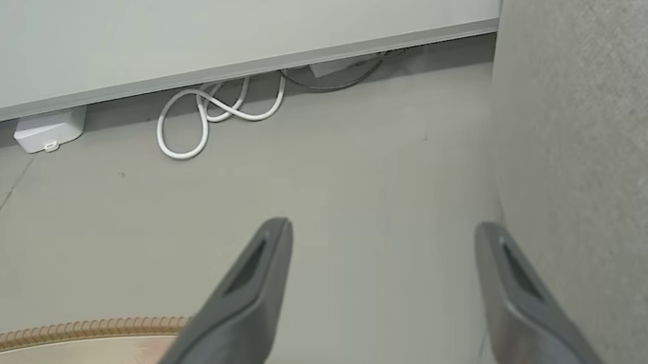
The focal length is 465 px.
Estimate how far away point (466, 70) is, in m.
0.682
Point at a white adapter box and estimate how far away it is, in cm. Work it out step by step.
Pixel: (48, 131)
Edges: (15, 139), (83, 125)
Size in pixels = sqrt((83 - 15)^2 + (139 - 125)^2) = 69 px
Actual size ≈ 9.9 cm
Distance = focal length * actual size / size in pixels = 465 * 9.9 / 69 = 66.7 cm
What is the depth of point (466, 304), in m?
0.454
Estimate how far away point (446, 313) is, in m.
0.450
